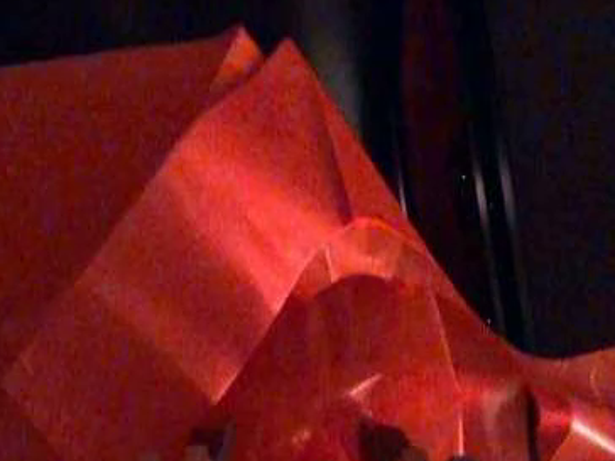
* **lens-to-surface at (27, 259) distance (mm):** 241
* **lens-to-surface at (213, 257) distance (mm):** 221
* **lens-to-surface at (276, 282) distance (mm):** 225
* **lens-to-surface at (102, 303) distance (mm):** 210
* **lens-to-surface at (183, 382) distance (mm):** 214
